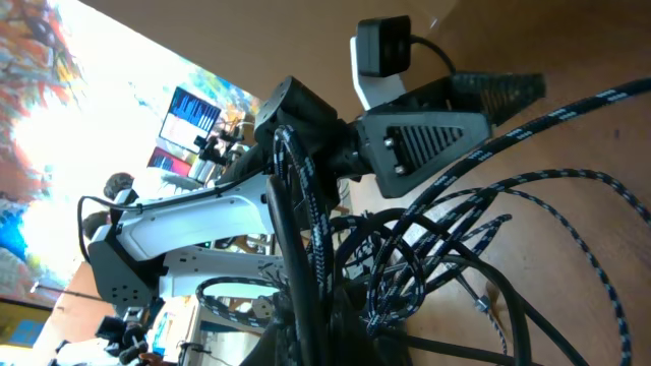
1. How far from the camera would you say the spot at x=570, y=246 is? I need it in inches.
Roughly 14.4 in.
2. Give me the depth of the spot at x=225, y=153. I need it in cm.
Roughly 217.2 cm.
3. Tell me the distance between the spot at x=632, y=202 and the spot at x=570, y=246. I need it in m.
Roughly 0.072 m.
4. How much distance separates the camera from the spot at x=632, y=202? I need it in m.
Roughly 0.334 m.
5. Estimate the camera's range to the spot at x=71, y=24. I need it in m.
Roughly 2.111 m.
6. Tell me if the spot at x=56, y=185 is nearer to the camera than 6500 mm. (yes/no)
Yes.
